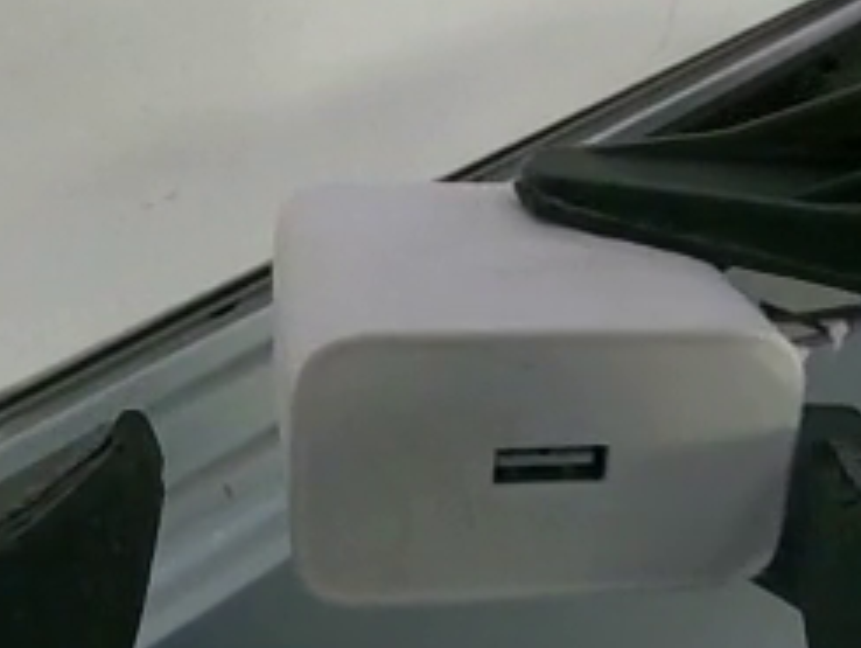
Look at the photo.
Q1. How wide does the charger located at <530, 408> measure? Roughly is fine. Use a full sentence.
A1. A grasp on the charger located at <530, 408> requires a jaw opening of about 0.05 meters.

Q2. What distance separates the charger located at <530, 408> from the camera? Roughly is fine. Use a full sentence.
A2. Looking through the camera, the charger located at <530, 408> is about 0.14 meters away.

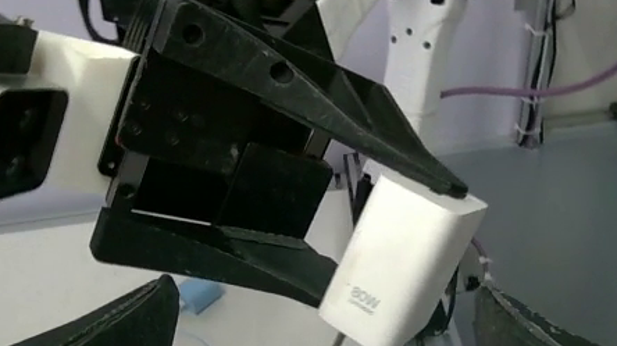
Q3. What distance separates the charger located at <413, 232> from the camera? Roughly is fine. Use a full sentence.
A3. Looking through the camera, the charger located at <413, 232> is about 0.17 meters away.

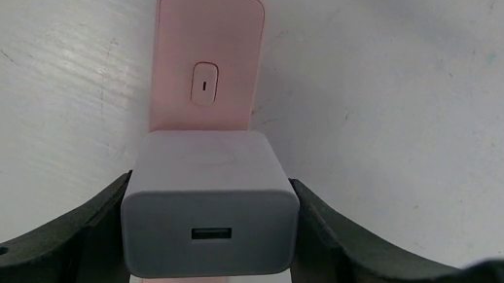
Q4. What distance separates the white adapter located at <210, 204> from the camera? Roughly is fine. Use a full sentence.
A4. Looking through the camera, the white adapter located at <210, 204> is about 0.11 meters away.

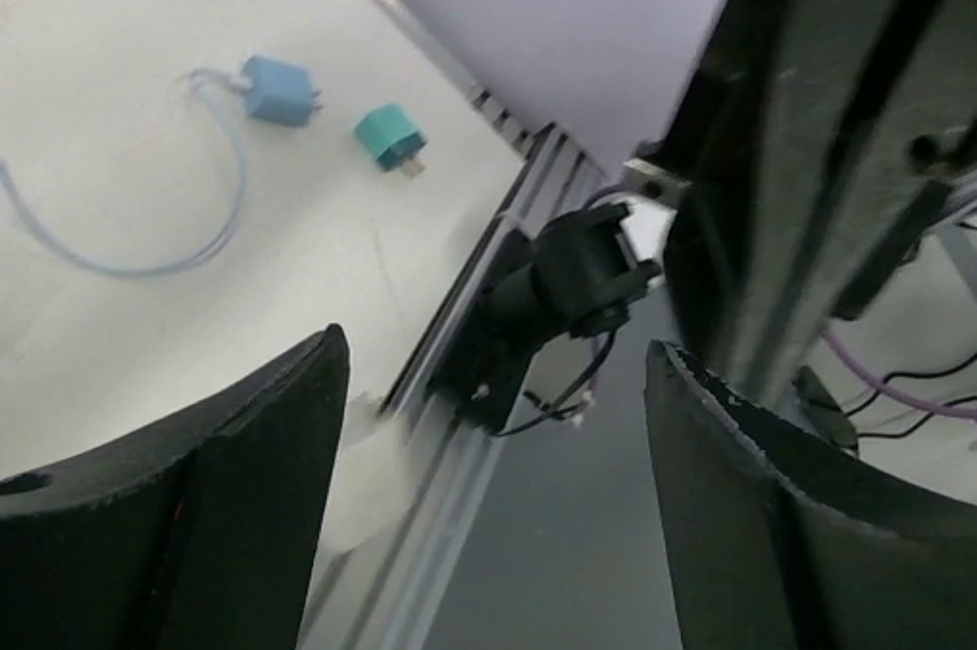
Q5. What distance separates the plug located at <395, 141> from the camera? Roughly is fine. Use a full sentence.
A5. Looking through the camera, the plug located at <395, 141> is about 0.61 meters away.

